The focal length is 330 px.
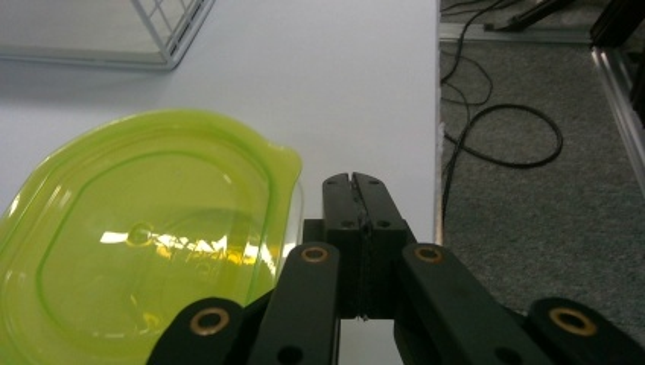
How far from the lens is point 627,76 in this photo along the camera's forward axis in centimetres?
103.0

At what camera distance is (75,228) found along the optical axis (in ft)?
0.566

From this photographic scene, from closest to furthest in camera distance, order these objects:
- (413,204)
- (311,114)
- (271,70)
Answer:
1. (413,204)
2. (311,114)
3. (271,70)

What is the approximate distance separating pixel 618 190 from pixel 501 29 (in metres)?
0.661

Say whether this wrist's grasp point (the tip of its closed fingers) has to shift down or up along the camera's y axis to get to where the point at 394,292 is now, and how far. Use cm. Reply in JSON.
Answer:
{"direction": "down", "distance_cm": 2.0}

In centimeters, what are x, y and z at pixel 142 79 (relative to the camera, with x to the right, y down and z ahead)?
(-13.1, -7.5, 24.0)

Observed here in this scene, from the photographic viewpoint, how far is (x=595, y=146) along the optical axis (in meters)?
0.919

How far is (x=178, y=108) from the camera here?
8.77 inches

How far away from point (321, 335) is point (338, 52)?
220 millimetres

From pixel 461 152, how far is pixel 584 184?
0.319m

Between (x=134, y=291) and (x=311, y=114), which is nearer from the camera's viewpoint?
(x=134, y=291)

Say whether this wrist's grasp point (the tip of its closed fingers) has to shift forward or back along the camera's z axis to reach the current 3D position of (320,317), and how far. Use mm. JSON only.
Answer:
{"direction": "back", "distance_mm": 57}

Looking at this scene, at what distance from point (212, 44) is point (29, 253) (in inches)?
6.98

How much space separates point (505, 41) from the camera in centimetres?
114.4

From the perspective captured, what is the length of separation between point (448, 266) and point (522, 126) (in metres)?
1.076

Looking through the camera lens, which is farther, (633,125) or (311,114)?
(633,125)

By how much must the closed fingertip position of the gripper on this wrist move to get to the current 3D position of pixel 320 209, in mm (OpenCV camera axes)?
(-10, 8, 67)

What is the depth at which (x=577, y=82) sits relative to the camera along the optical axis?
103.5 centimetres

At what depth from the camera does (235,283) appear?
147 millimetres

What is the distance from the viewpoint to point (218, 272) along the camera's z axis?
0.501 feet

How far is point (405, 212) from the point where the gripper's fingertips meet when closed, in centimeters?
7.2

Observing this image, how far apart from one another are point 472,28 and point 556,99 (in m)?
0.394

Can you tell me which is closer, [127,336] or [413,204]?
[127,336]

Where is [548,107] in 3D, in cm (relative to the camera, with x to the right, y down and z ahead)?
(68.8, -22.8, 99.7)

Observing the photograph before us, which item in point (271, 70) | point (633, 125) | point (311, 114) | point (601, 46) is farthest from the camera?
point (601, 46)

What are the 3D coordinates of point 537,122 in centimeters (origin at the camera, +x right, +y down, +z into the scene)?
(63.9, -17.6, 97.1)

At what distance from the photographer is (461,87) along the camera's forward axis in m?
1.057
